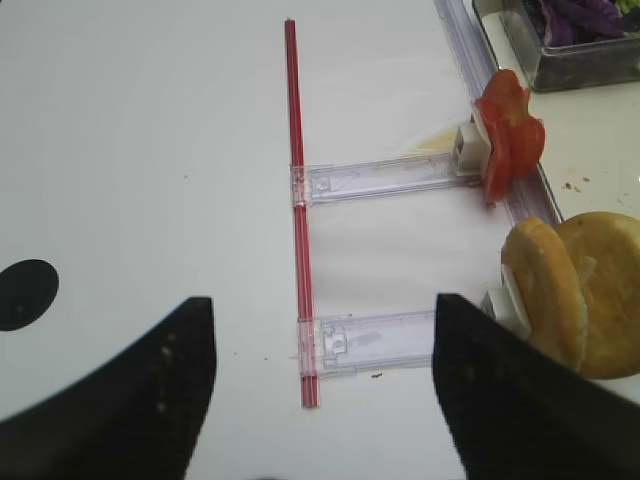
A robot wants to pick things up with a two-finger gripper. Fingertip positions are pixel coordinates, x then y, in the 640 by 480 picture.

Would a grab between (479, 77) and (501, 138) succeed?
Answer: No

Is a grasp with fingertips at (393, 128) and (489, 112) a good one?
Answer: No

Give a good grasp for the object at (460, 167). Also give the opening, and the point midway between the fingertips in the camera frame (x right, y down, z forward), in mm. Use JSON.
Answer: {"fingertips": [[438, 137], [547, 137]], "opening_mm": 81, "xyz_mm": [133, -62, 384]}

